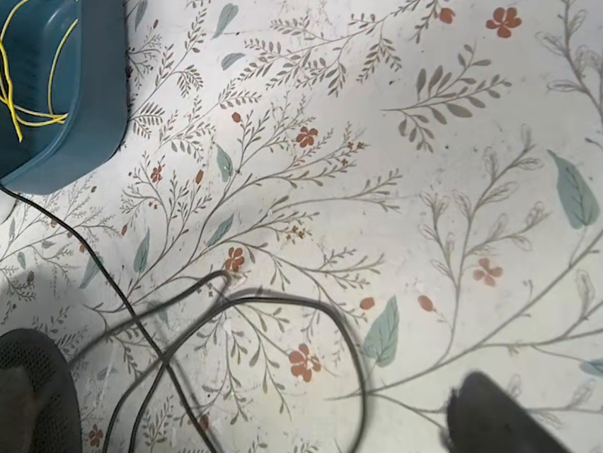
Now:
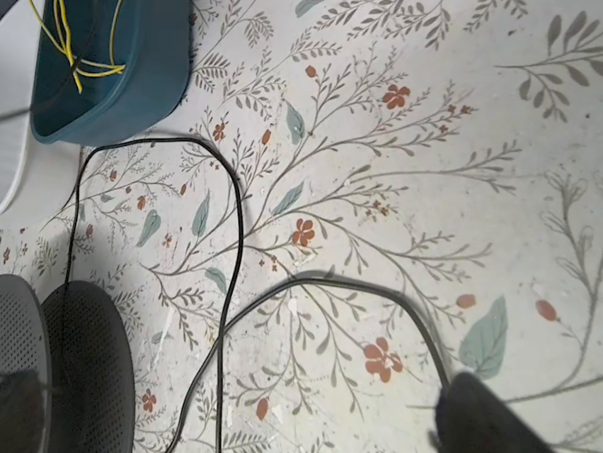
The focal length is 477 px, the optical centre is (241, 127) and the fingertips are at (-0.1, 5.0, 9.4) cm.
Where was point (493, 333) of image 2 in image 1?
[388, 327]
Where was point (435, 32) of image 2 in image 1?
[335, 83]
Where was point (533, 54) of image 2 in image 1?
[408, 99]
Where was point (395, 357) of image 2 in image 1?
[315, 359]
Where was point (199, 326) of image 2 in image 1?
[142, 357]
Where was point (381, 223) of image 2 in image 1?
[299, 245]
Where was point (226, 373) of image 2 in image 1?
[170, 397]
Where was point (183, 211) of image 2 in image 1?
[125, 250]
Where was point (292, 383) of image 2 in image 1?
[229, 396]
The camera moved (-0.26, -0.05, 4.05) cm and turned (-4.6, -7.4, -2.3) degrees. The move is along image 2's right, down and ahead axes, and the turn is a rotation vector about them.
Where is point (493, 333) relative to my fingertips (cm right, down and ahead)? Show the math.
Match in image 1: (388, 327)
Lens distortion: small
With the camera's turn undone = (388, 327) rotated by (4.6, 7.4, 2.3) degrees = (445, 299)
Disparity in x = 445 − 493 = -48 px
Pixels from centre = 445 − 241 = 204 px
Depth = (focal length × move right − pixels from centre × move ahead) / disparity = (477 × (-0.26) − 204 × 4.05) / (-48) = (-124.02 − 826.2) / (-48) = -950.22 / (-48) = 19.8 cm
Right of the camera ≈ 10.5 cm
Down from the camera ≈ 8.1 cm
Offset = (right, down, depth) − fingertips = (10.5, 8.1, 19.8) − (-0.1, 5.0, 9.4) = (10.6, 3.1, 10.4) cm
Between the fingers? no
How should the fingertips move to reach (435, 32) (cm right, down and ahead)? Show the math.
Match in image 1: (335, 83)
Lens distortion: small
With the camera's turn undone = (335, 83) rotated by (4.6, 7.4, 2.3) degrees = (405, 47)
Disparity in x = 405 − 435 = -30 px
Pixels from centre = 405 − 241 = 164 px
Depth = (focal length × move right − pixels from centre × move ahead) / disparity = (477 × (-0.26) − 164 × 4.05) / (-30) = (-124.02 − 664.2) / (-30) = -788.22 / (-30) = 26.3 cm
Right of the camera ≈ 10.7 cm
Down from the camera ≈ -4.9 cm
Offset = (right, down, depth) − fingertips = (10.7, -4.9, 26.3) − (-0.1, 5.0, 9.4) = (10.8, -9.9, 16.9) cm
Between the fingers? no
